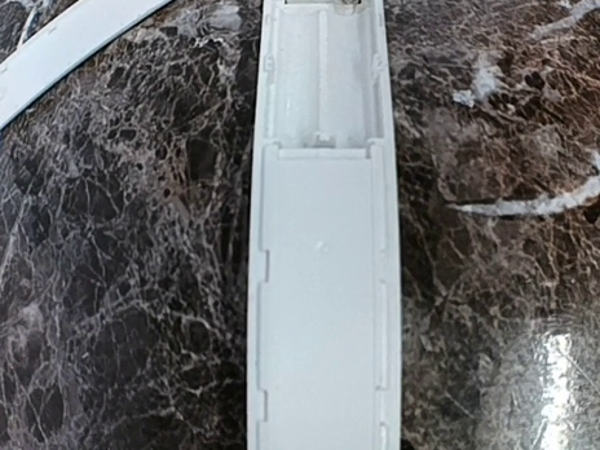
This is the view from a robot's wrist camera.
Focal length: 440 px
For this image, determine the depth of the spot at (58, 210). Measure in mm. Roughly 121 mm.
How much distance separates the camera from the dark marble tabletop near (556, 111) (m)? Roughly 0.106 m.
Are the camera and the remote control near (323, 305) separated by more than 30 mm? Yes.
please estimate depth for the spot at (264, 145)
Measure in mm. Roughly 92 mm.
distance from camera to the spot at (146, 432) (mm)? Roughly 104 mm.
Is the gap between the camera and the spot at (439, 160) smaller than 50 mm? No.
